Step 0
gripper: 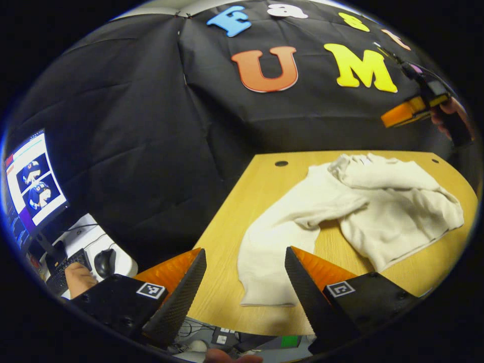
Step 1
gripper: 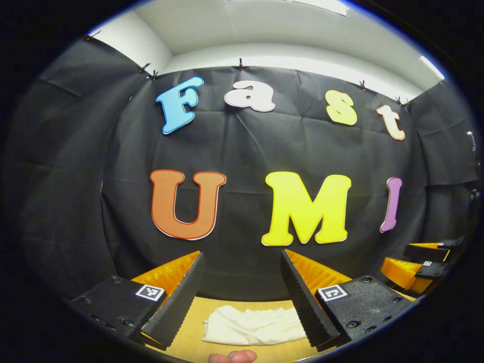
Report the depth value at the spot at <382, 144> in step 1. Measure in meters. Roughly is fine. 0.57
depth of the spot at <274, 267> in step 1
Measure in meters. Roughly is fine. 0.53
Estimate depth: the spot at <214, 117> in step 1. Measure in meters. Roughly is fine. 0.59
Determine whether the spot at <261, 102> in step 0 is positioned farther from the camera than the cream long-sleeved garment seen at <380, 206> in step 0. yes
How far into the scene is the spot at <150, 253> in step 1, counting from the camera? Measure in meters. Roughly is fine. 0.52
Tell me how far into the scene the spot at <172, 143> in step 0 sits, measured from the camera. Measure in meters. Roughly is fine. 0.66
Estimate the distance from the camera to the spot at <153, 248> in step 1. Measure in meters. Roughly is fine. 0.52
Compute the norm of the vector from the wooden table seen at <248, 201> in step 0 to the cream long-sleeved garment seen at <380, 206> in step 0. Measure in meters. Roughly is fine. 0.32
